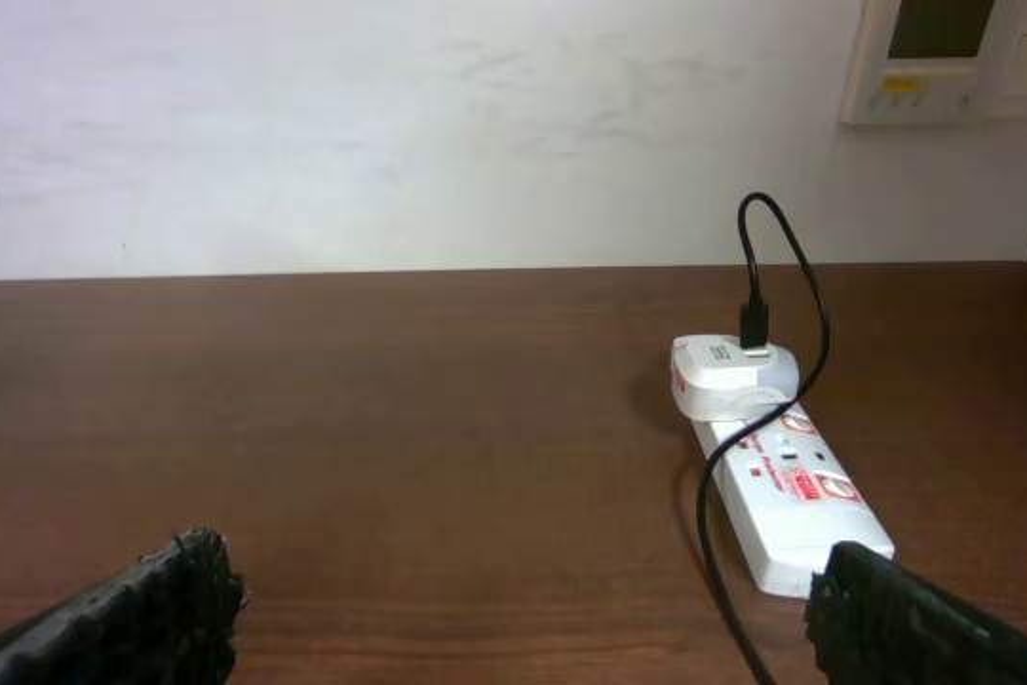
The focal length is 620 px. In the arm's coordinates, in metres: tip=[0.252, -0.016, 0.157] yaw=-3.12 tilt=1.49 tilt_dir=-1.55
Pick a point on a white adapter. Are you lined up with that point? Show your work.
White adapter: at (731, 371)
Spot straight below the gripper: below the picture
Gap right in the picture ≈ 0.112 m
Gap up in the picture ≈ 0.233 m
Picture right, in the arm's axes = (cos(yaw), sin(yaw)) = (cos(-3.12), sin(-3.12)) = (-1.000, -0.022)
Picture up, in the arm's axes = (-sin(yaw), cos(yaw)) = (0.022, -1.000)
Move = gap right * picture right + gap up * picture up = 0.112 * (-1.000, -0.022) + 0.233 * (0.022, -1.000) = (-0.107, -0.235) m
New position = tip + move = (0.252, -0.016) + (-0.107, -0.235) = (0.145, -0.251) m
Distance to move = sqrt((-0.107)^2 + (-0.235)^2) = 0.258 m
Lined up (within 0.02 m)? 0.258 >= 0.02, so no
